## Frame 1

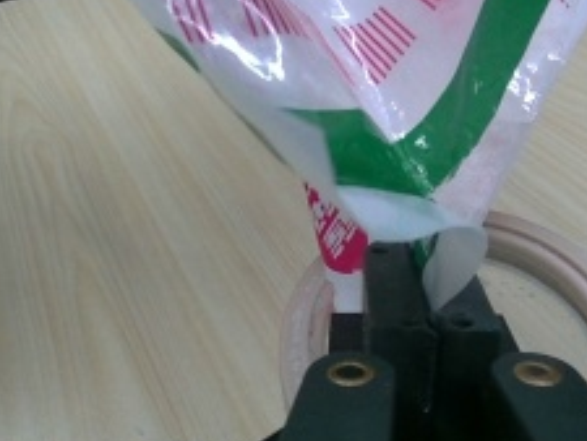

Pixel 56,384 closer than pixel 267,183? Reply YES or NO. YES
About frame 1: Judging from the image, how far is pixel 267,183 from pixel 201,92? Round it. around 4 inches
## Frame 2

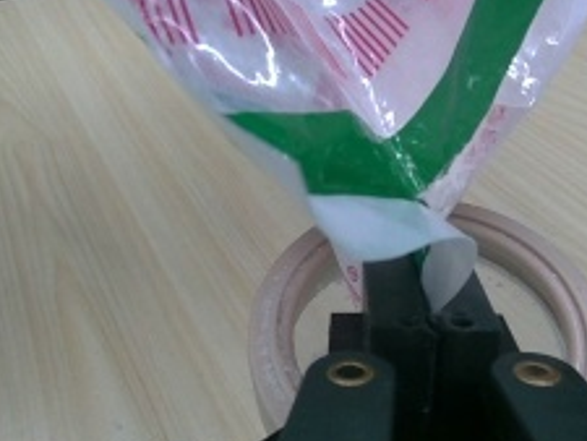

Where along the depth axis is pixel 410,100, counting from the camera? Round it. around 4 inches
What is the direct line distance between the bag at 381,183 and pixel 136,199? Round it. around 9 inches
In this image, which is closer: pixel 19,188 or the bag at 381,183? the bag at 381,183
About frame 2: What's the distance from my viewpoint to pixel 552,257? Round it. around 5 inches
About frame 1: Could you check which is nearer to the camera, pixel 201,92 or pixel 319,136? pixel 319,136
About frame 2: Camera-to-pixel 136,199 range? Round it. around 12 inches
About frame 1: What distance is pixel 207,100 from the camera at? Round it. around 14 inches
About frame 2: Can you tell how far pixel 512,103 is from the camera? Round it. around 4 inches
